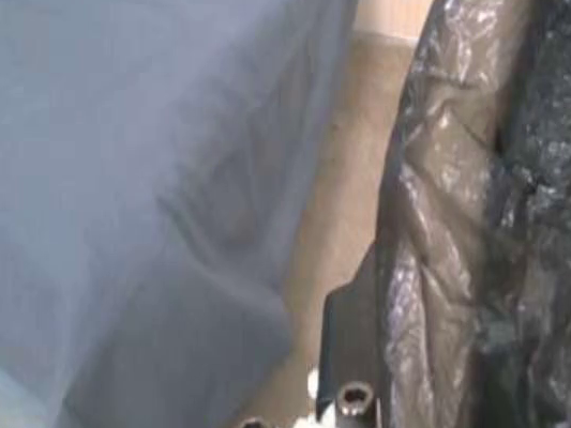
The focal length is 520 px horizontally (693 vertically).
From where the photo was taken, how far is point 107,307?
338 millimetres

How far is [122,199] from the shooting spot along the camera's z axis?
1.196ft

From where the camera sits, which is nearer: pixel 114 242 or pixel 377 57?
pixel 114 242

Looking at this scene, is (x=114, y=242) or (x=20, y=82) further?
(x=20, y=82)

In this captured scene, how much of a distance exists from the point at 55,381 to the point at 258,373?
17.3cm

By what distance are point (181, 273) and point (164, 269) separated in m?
0.016

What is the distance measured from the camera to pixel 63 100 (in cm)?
43.3

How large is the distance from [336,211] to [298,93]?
256mm

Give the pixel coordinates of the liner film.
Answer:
[498,296]

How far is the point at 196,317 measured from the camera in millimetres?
389

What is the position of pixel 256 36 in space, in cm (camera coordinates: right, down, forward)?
(-2.5, -12.3, 50.7)

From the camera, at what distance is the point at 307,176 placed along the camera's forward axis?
2.143ft

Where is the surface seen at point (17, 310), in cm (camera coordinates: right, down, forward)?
(-16.8, 4.7, 35.5)

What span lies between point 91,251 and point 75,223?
2.1cm

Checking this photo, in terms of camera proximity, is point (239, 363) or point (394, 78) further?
point (394, 78)

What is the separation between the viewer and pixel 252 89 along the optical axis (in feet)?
1.585

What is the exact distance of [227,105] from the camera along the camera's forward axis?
450mm

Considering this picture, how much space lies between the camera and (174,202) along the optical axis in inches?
14.89
